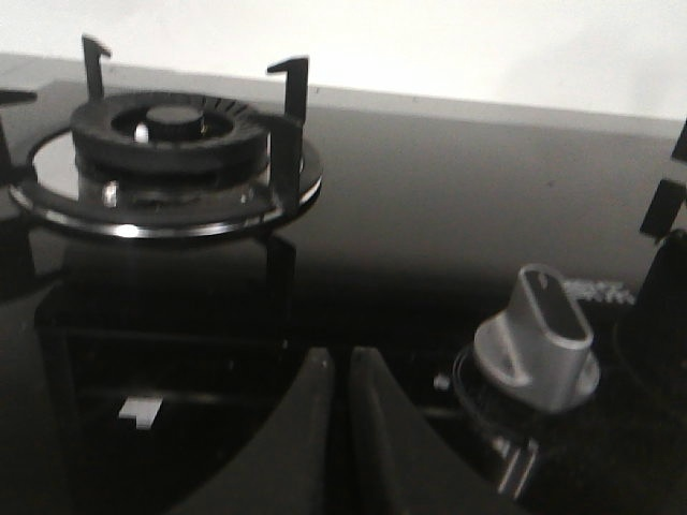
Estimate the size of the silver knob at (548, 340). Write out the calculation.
Real span ≈ 3.9 cm
Edges: (509, 396), (577, 302)
Span in pixels = √((577 - 509)² + (396 - 302)²) = 116 px
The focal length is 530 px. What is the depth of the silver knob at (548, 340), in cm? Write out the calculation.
Depth = focal length · real span / span in pixels = 530 · 3.9 / 116 = 17.8 cm
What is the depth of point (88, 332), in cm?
20.7
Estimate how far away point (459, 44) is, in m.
0.556
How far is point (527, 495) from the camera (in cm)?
16.0
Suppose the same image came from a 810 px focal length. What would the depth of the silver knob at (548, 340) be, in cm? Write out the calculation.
Depth = focal length · real span / span in pixels = 810 · 3.9 / 116 = 27.2 cm
